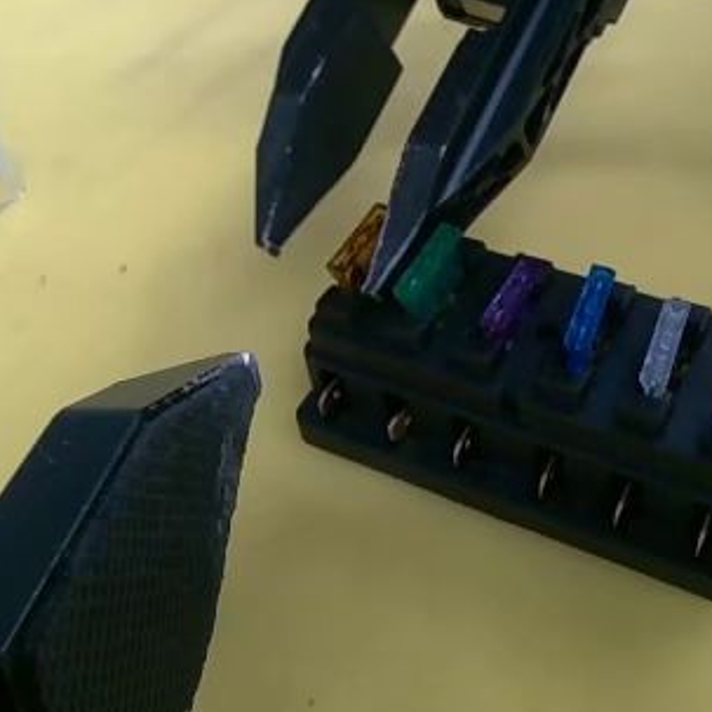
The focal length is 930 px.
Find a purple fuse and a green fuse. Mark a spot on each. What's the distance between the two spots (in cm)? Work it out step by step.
Purple fuse: pixel (527, 276), depth ≈ 17.1 cm
Green fuse: pixel (433, 276), depth ≈ 16.6 cm
Difference in the image plane ≈ 1.7 cm
Depth difference = 17.1 − 16.6 = 0.5 cm
Distance = √(difference in the image plane² + depth difference²) = √(1.7² + 0.5²) = 1.8 cm
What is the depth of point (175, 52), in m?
0.301
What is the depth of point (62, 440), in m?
0.073
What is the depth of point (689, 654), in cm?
15.7
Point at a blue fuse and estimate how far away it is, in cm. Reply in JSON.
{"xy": [581, 341], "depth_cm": 15.8}
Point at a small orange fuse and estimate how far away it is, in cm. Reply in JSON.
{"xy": [351, 264], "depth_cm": 17.8}
